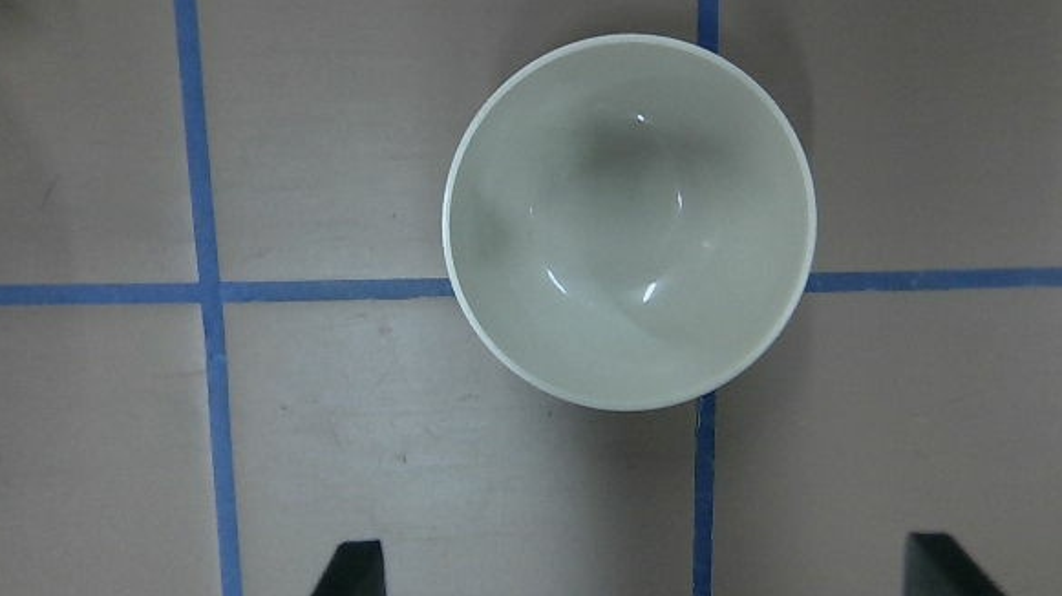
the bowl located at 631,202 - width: 14.9 centimetres
